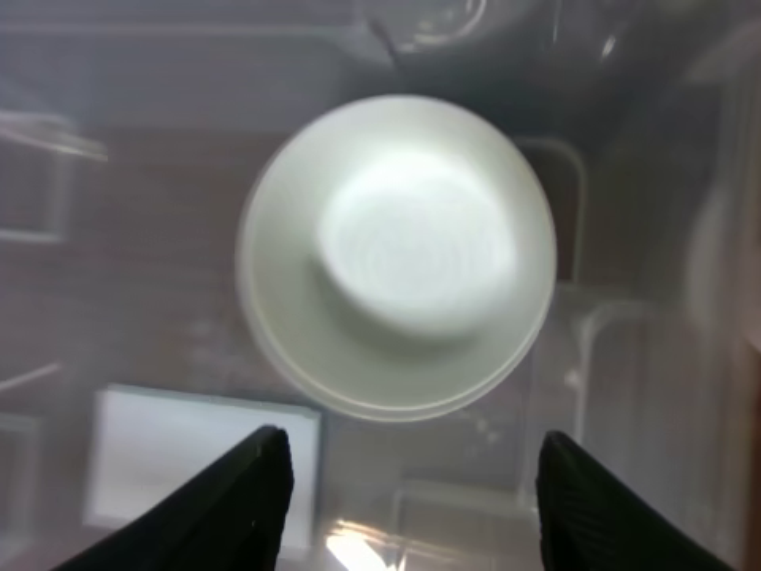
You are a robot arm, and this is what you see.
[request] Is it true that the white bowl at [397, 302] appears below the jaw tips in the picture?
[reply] no
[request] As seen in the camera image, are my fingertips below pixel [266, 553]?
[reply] no
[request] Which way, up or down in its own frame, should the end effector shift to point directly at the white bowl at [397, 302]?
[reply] down
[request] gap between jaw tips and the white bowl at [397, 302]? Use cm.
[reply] 12.2
